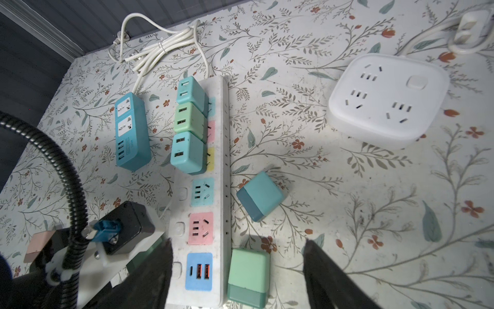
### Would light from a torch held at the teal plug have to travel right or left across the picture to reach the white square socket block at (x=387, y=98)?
Right

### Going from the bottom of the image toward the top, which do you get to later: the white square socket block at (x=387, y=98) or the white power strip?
The white square socket block

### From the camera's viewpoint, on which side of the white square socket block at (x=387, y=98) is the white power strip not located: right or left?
Right

